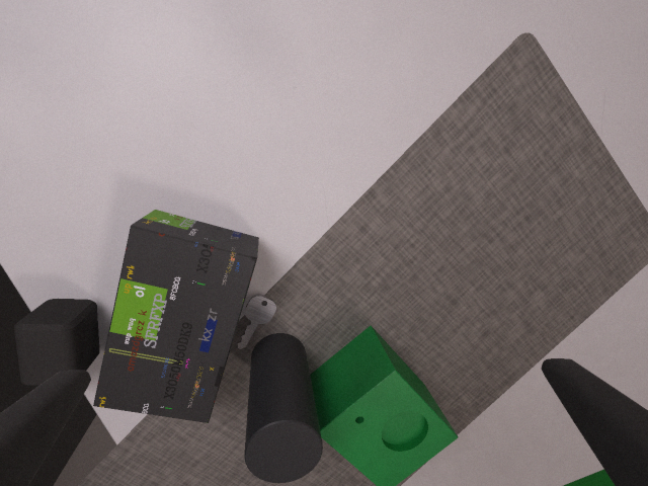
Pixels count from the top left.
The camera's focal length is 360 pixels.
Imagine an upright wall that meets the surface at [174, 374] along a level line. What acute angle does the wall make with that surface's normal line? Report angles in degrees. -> 0°
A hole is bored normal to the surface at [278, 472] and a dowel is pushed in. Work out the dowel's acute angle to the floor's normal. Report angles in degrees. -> 0°
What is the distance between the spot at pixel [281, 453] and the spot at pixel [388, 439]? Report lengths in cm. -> 8.6 cm
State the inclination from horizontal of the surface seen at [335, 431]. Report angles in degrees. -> 0°
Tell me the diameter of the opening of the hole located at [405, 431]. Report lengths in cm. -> 3.1 cm
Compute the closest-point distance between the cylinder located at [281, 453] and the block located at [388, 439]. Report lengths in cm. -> 0.8 cm
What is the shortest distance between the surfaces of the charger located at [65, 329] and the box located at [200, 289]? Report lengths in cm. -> 1.3 cm
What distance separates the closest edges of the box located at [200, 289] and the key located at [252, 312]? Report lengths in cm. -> 0.5 cm
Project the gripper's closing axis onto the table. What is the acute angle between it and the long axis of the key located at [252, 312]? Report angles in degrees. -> 60°
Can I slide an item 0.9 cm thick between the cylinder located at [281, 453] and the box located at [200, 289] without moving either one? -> Yes
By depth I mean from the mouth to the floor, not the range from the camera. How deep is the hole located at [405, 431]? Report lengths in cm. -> 0.5 cm
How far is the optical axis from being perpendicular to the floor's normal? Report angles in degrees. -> 72°
